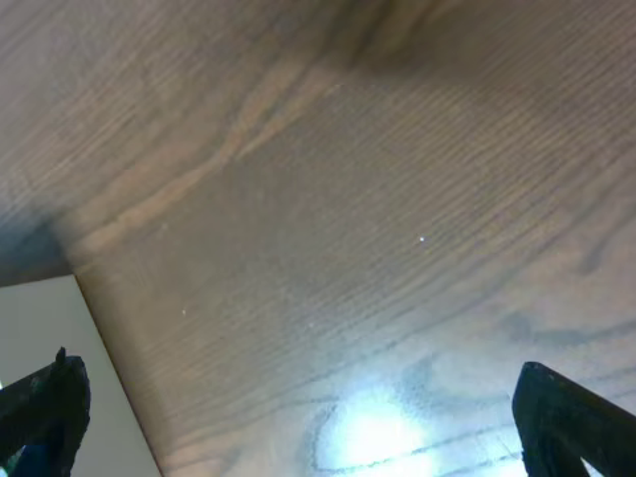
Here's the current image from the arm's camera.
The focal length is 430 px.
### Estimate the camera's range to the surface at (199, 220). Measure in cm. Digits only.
31

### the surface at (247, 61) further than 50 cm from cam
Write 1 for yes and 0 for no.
0

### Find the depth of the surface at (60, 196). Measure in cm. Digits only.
34

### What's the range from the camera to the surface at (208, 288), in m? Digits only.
0.31

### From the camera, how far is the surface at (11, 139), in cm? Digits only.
35

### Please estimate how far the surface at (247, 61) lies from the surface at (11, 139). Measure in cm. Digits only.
22

